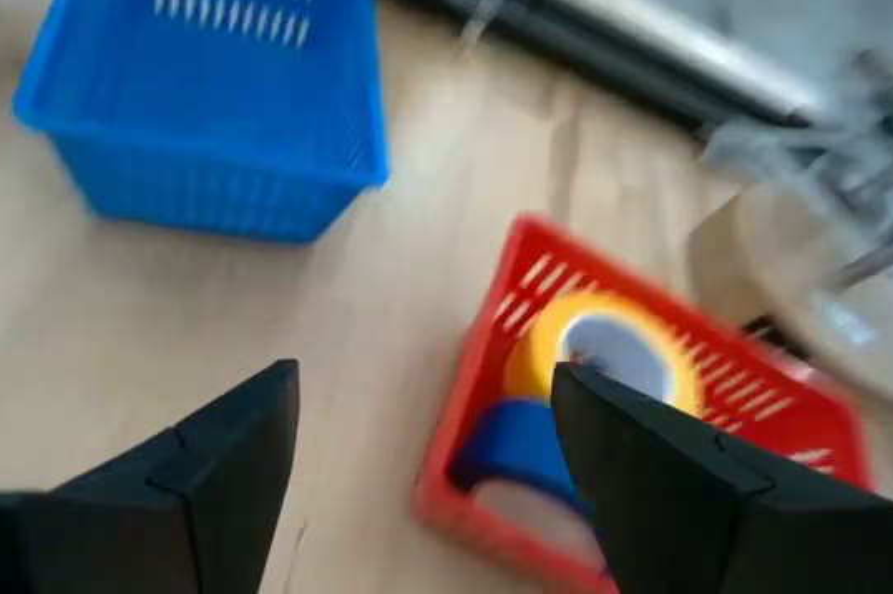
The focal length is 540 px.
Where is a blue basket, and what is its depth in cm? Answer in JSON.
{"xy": [211, 111], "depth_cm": 24.5}
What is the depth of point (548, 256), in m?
0.202
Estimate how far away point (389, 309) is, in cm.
22.3
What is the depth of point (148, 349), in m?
0.183
